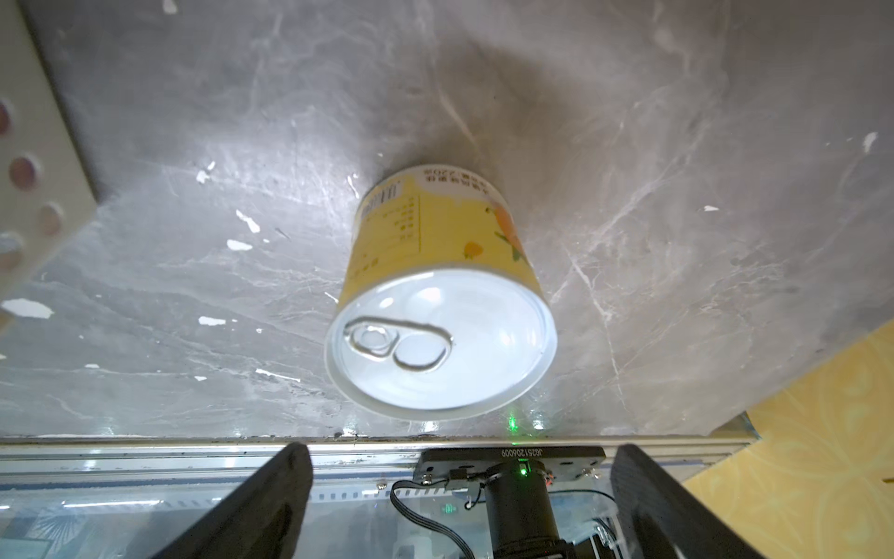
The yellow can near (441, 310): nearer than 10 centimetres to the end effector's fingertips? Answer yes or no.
yes
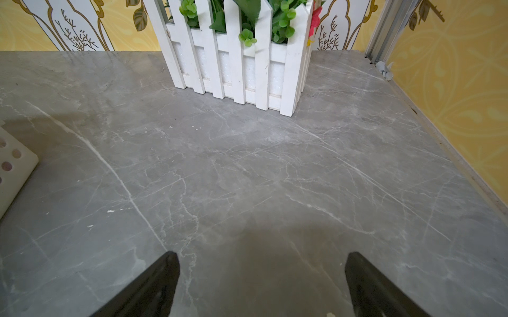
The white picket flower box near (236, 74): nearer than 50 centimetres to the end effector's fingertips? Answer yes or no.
yes
